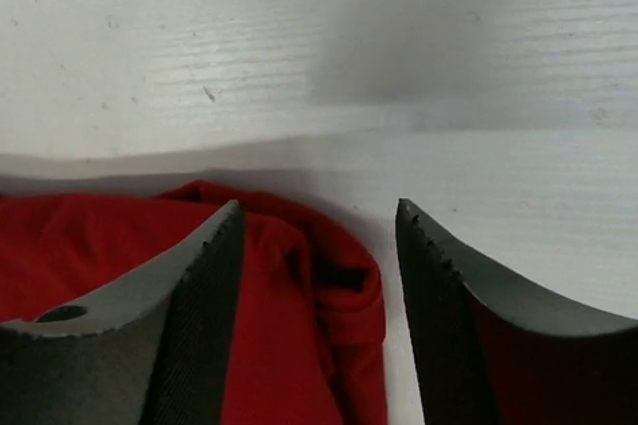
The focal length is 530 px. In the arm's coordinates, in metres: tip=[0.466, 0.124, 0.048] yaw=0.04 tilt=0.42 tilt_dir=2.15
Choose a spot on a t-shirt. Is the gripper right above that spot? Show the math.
T-shirt: at (85, 243)
Going straight down, the gripper lands at: (344, 142)
Offset right in the picture ≈ -0.087 m
Offset up in the picture ≈ -0.036 m
Picture right, in the arm's axes = (cos(yaw), sin(yaw)) = (cos(0.04), sin(0.04)) = (0.999, 0.040)
Picture up, in the arm's axes = (-sin(yaw), cos(yaw)) = (-0.040, 0.999)
Move = offset right * picture right + offset up * picture up = -0.087 * (0.999, 0.040) + (-0.036) * (-0.040, 0.999) = (-0.085, -0.039) m
Target = tip + move = (0.466, 0.124) + (-0.085, -0.039) = (0.381, 0.085) m
Distance to move = sqrt((-0.085)^2 + (-0.039)^2) = 0.094 m
Lined up (within 0.02 m)? 0.094 >= 0.02, so no
